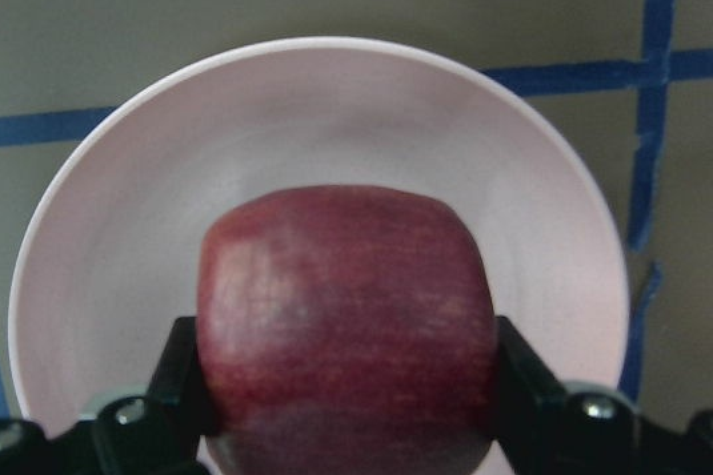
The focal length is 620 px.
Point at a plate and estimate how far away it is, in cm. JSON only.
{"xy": [255, 120], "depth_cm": 19.4}
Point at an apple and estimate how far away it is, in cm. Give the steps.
Location: (347, 333)
Endpoints: (197, 343), (496, 343)
Apparent size = 496 - 197 = 299 px
True size ≈ 6.2 cm
Distance from the camera = focal length × true size / apparent size = 620 × 6.2 / 299 = 12.9 cm
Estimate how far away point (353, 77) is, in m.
0.183
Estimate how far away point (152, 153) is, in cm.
19.1
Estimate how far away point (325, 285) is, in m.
0.127
